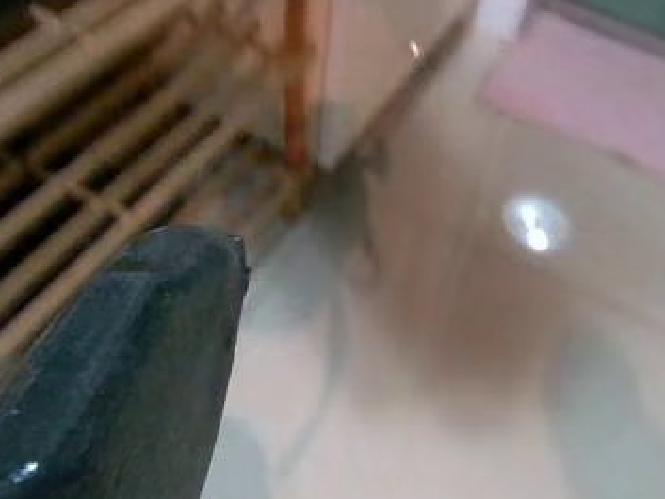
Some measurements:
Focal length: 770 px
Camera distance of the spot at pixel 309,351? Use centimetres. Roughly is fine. ~88 centimetres
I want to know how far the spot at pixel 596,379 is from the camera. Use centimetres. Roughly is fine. ~87 centimetres
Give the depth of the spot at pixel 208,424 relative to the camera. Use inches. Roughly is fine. ~4 inches
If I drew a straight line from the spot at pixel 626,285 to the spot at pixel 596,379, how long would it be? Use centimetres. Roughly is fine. ~15 centimetres
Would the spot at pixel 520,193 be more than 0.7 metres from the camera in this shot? Yes
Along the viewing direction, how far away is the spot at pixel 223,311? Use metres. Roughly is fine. ~0.09 metres
